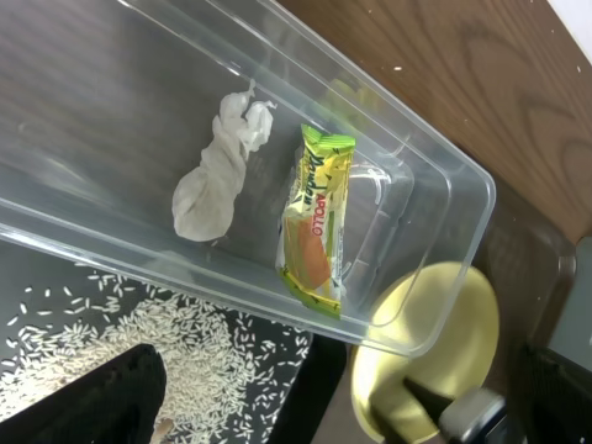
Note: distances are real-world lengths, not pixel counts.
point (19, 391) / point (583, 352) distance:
54 centimeters
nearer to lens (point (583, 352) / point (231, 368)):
Point (231, 368)
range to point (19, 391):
25 centimeters
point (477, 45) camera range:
37 centimeters
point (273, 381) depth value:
33 centimeters
